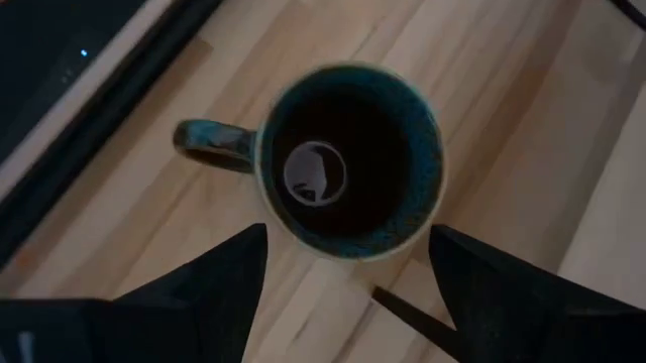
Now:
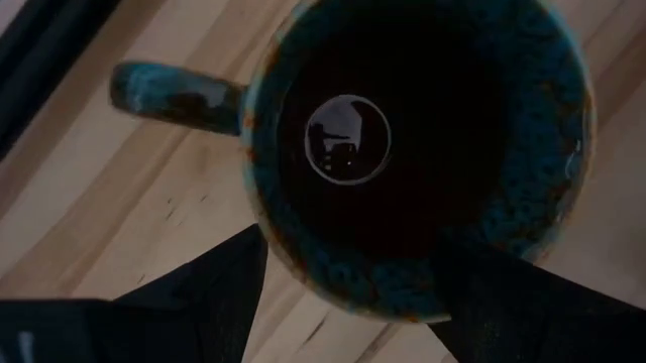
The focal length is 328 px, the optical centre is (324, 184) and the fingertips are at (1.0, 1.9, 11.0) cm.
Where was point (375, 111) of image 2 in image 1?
[334, 153]
